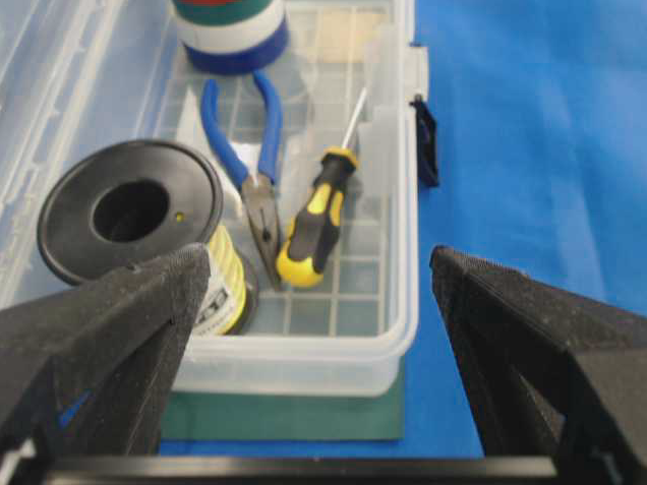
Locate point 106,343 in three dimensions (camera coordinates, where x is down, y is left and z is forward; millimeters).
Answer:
(17, 36, 106)

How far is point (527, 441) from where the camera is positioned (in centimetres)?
12.3

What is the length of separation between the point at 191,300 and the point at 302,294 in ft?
0.642

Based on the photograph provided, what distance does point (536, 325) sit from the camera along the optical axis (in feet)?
0.341

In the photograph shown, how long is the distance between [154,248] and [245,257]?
9.9cm

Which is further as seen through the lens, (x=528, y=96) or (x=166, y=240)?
(x=528, y=96)

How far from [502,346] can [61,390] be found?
7.4 centimetres

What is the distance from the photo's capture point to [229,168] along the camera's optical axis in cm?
38.8

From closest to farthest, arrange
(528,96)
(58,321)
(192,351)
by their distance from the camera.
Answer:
(58,321) < (192,351) < (528,96)

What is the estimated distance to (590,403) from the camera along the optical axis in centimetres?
8.8

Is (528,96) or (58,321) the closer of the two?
(58,321)

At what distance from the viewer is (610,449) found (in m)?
0.085

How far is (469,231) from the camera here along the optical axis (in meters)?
0.364

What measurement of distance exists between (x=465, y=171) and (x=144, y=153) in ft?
0.623

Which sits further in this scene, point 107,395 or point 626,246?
point 626,246

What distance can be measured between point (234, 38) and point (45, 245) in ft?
0.677

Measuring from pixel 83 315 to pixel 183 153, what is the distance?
0.196 meters

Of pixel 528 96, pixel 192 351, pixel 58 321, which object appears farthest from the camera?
pixel 528 96

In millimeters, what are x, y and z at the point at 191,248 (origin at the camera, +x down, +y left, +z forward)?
(2, 33, 160)

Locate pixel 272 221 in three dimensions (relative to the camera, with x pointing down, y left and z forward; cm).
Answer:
(-1.2, 2.9, 36.2)

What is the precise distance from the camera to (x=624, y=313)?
110 mm

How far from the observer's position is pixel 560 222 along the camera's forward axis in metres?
0.364

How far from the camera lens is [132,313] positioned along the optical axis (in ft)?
0.382
